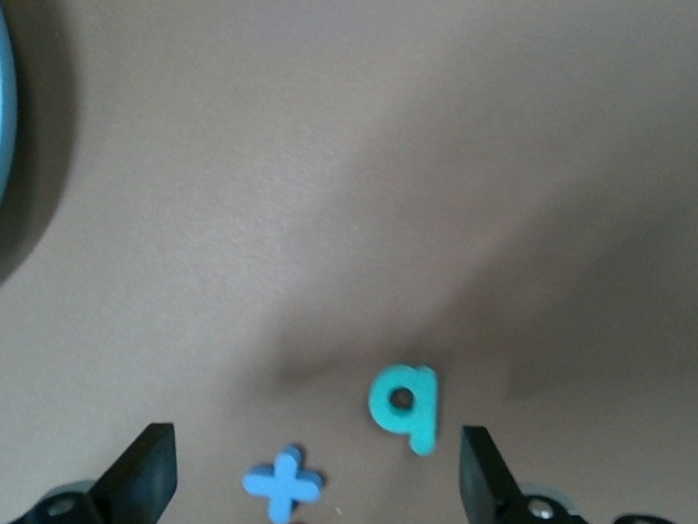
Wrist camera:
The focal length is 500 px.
Seen from the camera, the blue cross near x=284, y=482 lies at a depth of 19.2 cm.
From the blue cross near x=284, y=482 to the spot at x=580, y=77 it is 18.4 cm.
Looking through the camera, the spot at x=684, y=469 is about 18.3 cm away.
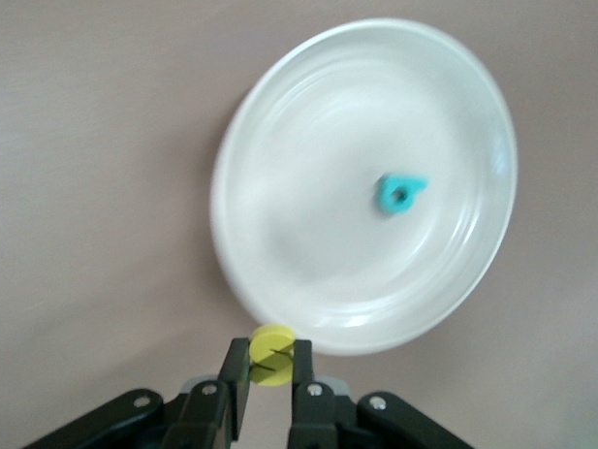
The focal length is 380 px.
Seen from the camera, the beige plate near x=305, y=185 lies at a depth of 23.0 cm.
From the beige plate near x=305, y=185 to the spot at x=289, y=310 it is 8.0 cm.
Looking through the camera, the spot at x=552, y=61 is about 26.7 cm away.
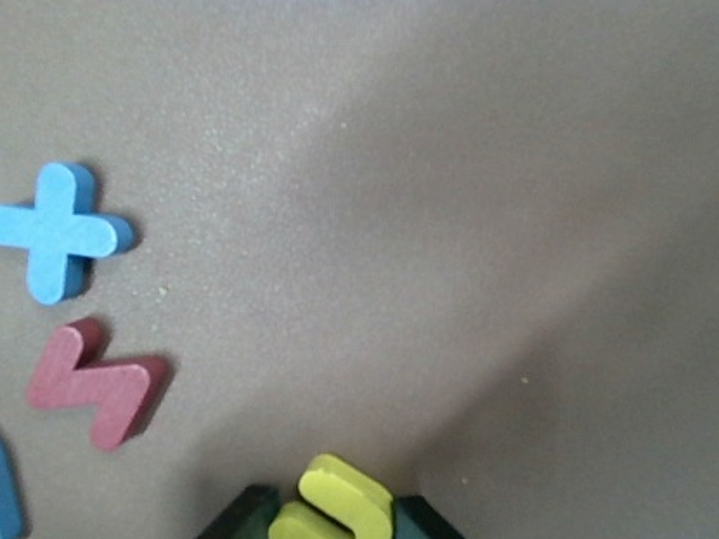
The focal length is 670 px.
Seen from the camera, the blue cross near x=54, y=229 lies at a depth of 14.3 cm.
From the blue cross near x=54, y=229 to the red zigzag near x=89, y=382 it is 3.4 cm.
Looking through the camera, the red zigzag near x=89, y=382 is about 14.7 cm away.
